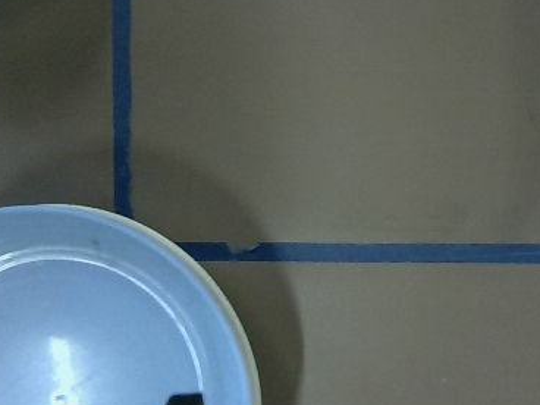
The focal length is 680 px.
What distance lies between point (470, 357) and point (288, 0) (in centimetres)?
20.3

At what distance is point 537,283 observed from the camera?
1.098ft

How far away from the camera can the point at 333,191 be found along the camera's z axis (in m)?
0.347

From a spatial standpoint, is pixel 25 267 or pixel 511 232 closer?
pixel 511 232

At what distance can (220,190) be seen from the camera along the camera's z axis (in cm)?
35.6

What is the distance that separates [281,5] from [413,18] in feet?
0.218

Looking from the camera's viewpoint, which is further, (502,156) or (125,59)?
(125,59)

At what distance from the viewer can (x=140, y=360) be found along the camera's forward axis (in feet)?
1.193

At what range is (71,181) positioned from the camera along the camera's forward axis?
14.55 inches

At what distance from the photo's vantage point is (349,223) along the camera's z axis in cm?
34.7

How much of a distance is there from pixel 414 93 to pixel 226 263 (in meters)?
0.130

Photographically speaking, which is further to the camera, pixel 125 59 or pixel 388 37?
pixel 125 59

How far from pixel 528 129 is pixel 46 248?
249 millimetres

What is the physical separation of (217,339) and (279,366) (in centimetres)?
4.3

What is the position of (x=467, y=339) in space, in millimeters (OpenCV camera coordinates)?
(101, 70, 344)

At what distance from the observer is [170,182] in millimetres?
360

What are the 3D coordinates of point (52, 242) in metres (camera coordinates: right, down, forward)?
(-0.108, 0.020, 0.353)

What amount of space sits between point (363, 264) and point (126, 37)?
16.8 centimetres

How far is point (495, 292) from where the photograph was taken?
0.339 m

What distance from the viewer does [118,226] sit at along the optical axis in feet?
1.081

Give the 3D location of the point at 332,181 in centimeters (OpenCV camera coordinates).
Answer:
(3.2, -1.1, 34.6)
